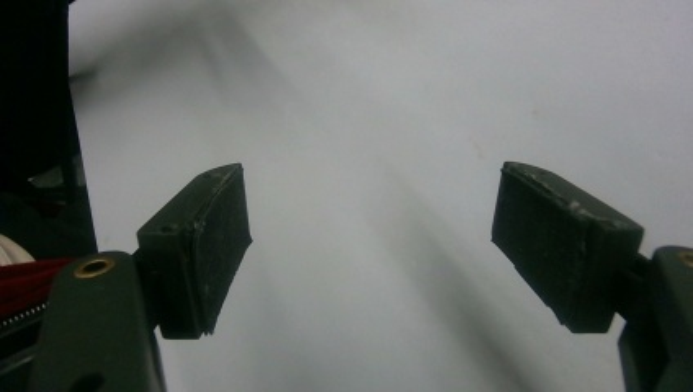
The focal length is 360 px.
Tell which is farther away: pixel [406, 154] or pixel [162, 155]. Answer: pixel [162, 155]
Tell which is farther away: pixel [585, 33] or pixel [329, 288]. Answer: pixel [585, 33]
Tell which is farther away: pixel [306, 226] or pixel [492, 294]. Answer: pixel [306, 226]
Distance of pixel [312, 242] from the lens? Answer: 0.168 meters
